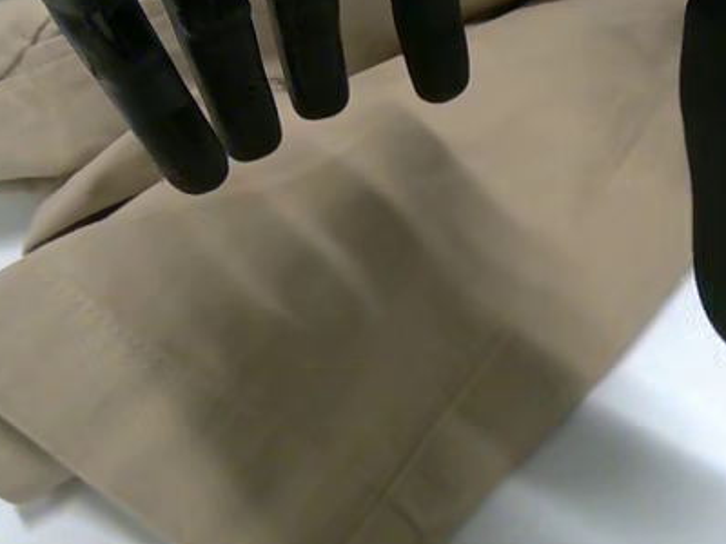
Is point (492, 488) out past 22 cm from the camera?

No

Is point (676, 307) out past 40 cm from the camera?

No

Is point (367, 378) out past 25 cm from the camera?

No

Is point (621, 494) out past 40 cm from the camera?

No

